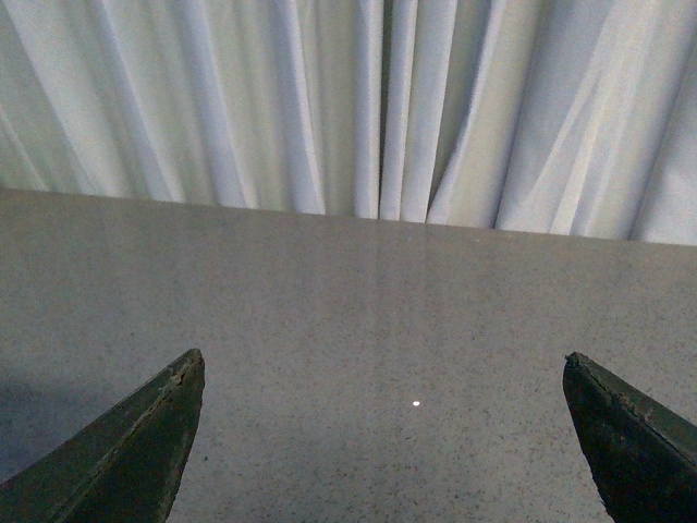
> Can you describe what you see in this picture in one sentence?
A nearly empty grey surface with a tiny white spot on it stretches towards a pale pleated curtain, with two dark, textured gripper fingers at the lower left and right.
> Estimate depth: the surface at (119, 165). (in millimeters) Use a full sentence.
The surface at (119, 165) lies at roughly 764mm from the camera.
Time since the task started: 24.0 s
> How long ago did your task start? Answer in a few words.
24.0 seconds ago
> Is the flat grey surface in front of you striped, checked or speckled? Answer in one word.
Speckled
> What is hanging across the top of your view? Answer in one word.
Curtain
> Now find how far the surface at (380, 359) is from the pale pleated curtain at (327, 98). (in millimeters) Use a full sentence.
The distance from the pale pleated curtain at (327, 98) to the surface at (380, 359) is 387mm.
